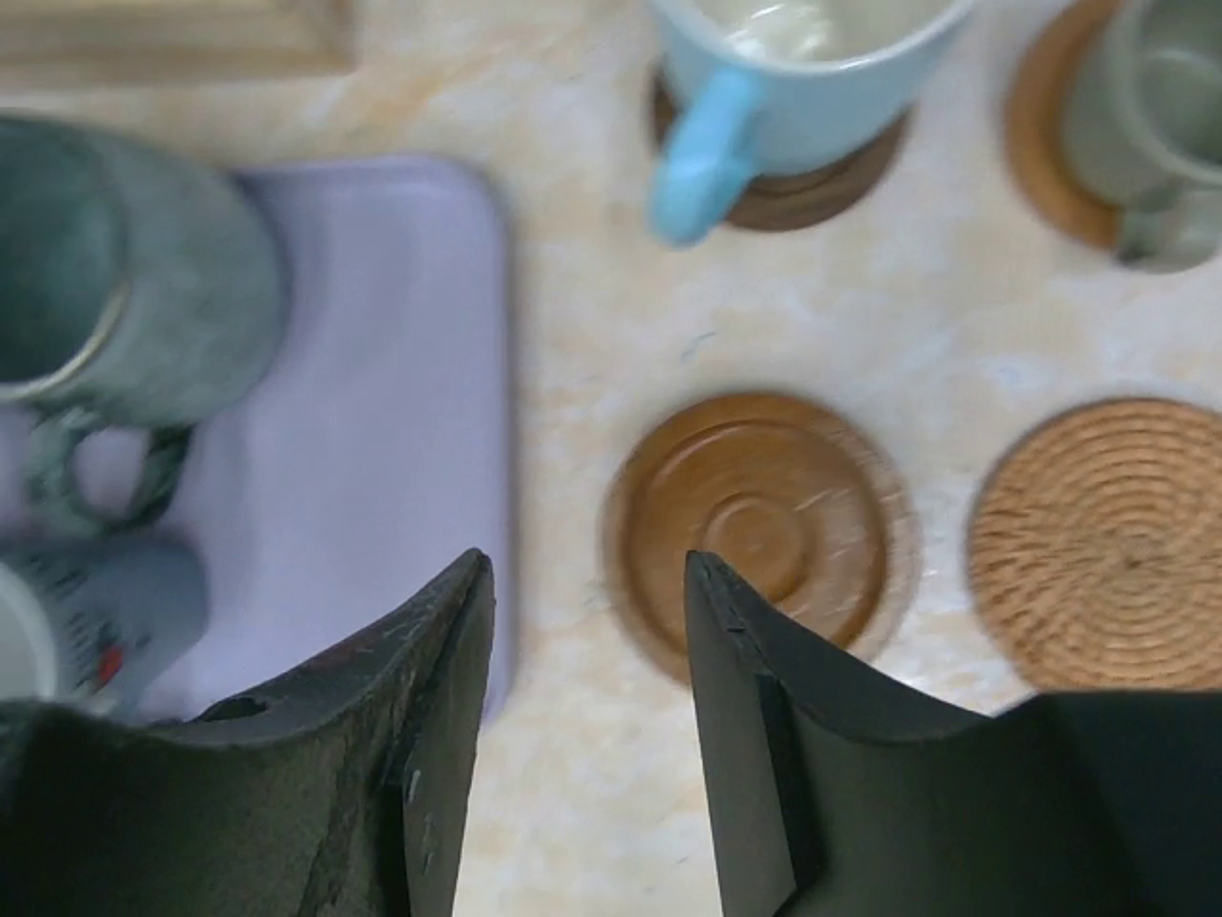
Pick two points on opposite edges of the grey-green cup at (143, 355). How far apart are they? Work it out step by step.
True size: about 12.1 cm
Opposite edges: (143, 144), (143, 524)
Apparent size = 524 - 144 = 380 px
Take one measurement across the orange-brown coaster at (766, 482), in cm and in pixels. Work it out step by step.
True size: about 10.5 cm
Opposite edges: (605, 552), (909, 510)
Apparent size = sqrt((909 - 605)^2 + (552 - 510)^2) = 307 px
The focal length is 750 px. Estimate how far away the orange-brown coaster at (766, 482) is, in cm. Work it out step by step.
Distance from the camera = focal length * true size / apparent size = 750 * 10.5 / 307 = 25.7 cm
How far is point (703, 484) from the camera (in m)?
0.263
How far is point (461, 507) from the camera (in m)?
0.282
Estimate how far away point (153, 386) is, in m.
0.228
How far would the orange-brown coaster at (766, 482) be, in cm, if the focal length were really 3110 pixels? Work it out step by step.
Distance from the camera = focal length * true size / apparent size = 3110 * 10.5 / 307 = 106.4 cm
